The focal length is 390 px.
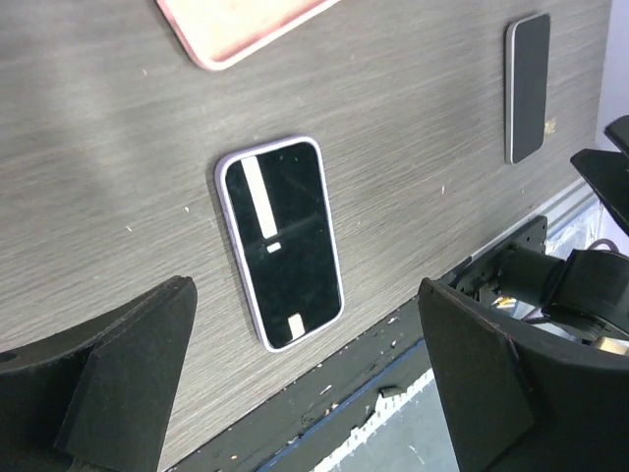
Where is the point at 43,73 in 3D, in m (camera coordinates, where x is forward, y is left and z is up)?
(0.179, 0.128, 0.077)

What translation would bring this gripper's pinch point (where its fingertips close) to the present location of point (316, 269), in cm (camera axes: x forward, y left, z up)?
(14.5, -0.4, -0.6)

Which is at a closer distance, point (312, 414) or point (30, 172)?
point (30, 172)

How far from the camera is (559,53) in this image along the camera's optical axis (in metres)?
0.448

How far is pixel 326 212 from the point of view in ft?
0.936

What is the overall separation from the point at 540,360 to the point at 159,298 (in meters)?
0.100

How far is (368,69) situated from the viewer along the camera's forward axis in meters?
0.290

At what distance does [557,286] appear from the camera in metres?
0.408

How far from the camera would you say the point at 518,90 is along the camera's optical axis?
0.401 meters

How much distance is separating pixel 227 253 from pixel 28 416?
7.85 inches

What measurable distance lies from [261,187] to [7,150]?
131mm

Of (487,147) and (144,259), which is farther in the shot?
(487,147)

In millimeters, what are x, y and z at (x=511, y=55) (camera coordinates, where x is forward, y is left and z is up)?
(377, -194, 180)

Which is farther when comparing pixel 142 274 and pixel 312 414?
pixel 312 414

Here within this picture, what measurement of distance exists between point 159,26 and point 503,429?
0.230m

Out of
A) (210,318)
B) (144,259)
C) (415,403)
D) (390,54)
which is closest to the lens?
(144,259)

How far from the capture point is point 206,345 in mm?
268

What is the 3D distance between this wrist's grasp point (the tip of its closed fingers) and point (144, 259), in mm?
126

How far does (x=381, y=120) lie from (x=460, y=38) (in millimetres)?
117

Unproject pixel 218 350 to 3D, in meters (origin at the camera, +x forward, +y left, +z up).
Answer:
(0.274, 0.069, -0.080)

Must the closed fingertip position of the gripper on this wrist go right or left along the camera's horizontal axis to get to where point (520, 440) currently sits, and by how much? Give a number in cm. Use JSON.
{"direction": "right", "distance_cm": 4.5}

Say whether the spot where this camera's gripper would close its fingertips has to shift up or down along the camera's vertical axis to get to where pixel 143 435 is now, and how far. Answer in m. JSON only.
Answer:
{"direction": "down", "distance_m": 0.035}

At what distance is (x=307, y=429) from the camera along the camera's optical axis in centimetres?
35.0

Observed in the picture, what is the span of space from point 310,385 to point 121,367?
0.271 meters

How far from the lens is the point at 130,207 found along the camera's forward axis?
0.709 ft

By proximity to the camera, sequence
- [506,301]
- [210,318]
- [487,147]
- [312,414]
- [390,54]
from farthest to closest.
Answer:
[506,301] → [487,147] → [312,414] → [390,54] → [210,318]

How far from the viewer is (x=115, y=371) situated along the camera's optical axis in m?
0.088
